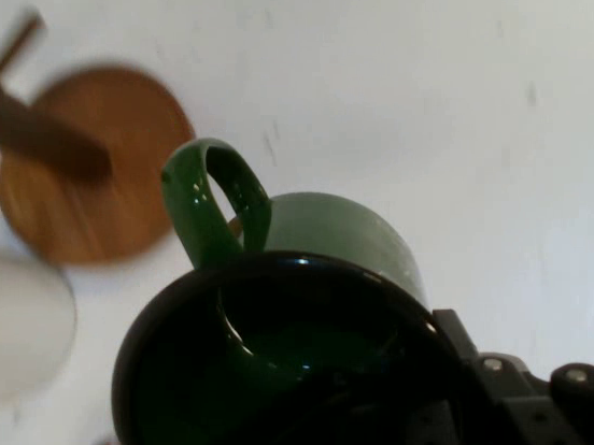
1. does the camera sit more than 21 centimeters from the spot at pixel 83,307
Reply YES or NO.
YES
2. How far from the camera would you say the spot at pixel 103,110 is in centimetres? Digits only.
44.4
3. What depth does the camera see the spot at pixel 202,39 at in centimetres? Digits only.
46.0
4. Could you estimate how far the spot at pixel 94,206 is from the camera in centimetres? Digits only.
43.4
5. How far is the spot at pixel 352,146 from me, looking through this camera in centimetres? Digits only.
41.5
